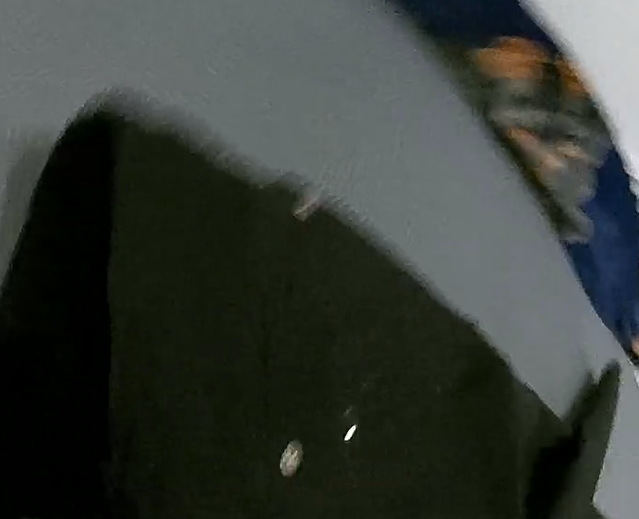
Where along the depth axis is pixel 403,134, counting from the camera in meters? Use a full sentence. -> Relative to the camera, pixel 403,134 sits at a depth of 0.444 m.
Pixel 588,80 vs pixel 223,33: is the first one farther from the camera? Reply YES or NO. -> YES
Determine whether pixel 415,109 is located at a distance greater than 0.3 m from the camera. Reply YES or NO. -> YES
